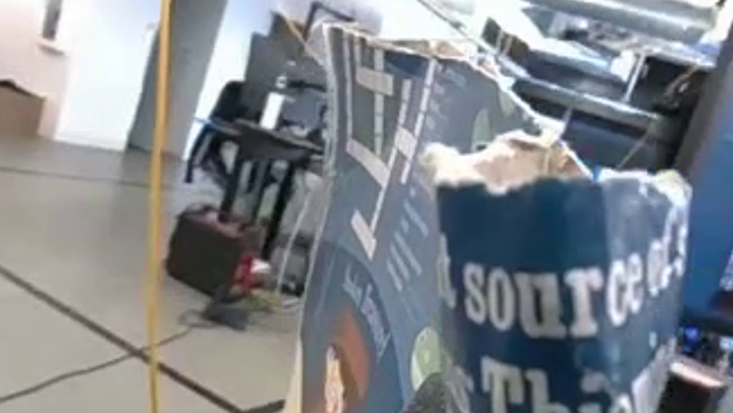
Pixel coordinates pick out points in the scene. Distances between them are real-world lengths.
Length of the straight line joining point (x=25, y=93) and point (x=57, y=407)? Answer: Approx. 4.33 m
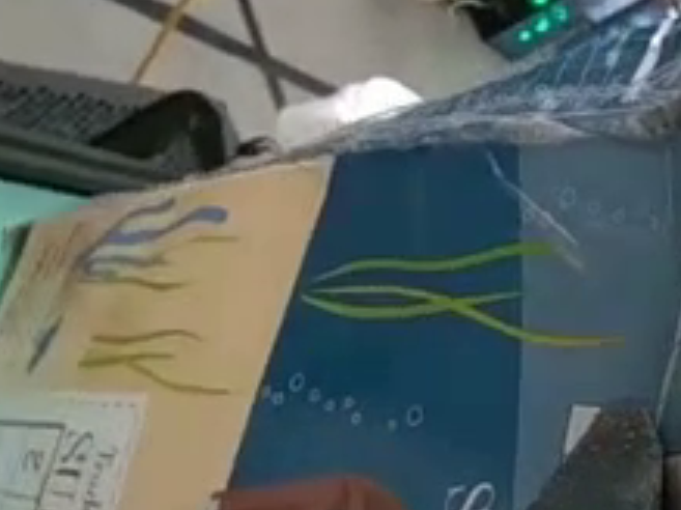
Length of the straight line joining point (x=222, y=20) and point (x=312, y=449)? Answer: Approx. 2.83 m
